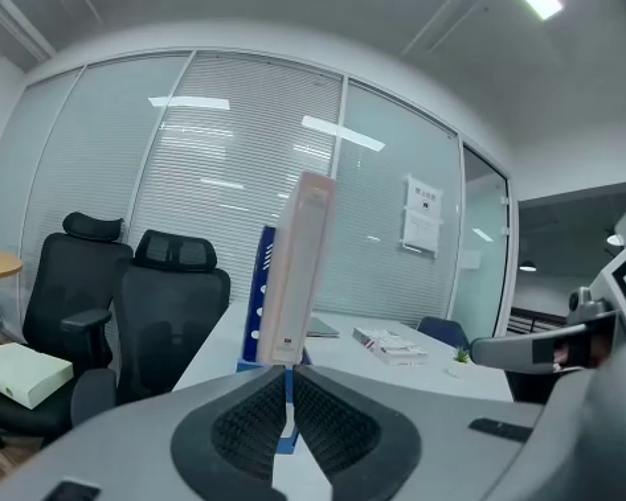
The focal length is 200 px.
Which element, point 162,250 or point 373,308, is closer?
point 162,250

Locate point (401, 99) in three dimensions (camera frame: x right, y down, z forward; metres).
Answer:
(0.717, -1.192, 1.356)

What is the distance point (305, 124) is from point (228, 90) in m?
0.545

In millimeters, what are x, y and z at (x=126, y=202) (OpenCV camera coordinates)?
(-1036, -301, 842)

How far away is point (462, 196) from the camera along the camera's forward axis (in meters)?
1.478

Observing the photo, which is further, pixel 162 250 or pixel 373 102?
pixel 373 102

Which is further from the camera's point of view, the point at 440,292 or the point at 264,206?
the point at 440,292

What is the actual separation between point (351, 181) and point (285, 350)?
117.6 centimetres

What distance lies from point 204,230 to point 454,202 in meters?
1.793

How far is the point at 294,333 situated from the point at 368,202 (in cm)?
116.5

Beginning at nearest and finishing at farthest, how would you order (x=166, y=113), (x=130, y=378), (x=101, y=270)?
(x=130, y=378)
(x=101, y=270)
(x=166, y=113)

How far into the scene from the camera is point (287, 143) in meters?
1.107

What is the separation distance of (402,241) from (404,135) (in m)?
0.800

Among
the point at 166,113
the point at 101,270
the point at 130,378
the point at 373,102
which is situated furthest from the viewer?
the point at 373,102

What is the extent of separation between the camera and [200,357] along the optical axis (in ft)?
1.126

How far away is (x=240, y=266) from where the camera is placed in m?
0.996

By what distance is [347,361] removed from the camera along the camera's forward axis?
0.501 m

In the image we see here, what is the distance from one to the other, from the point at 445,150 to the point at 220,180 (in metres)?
1.737

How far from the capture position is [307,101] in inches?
45.82

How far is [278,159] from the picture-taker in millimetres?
1087

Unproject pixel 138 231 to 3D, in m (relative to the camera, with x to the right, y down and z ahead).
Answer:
(-0.945, -0.125, 0.856)

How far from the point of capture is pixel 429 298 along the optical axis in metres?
1.331

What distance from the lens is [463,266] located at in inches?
58.64
